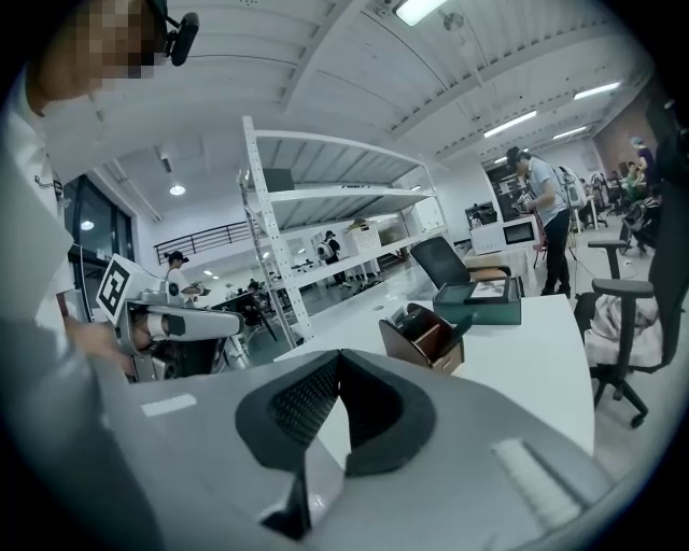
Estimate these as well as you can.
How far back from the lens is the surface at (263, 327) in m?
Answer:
2.79
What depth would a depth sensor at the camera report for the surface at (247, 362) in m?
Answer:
1.58
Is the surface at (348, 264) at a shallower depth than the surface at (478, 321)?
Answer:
No.
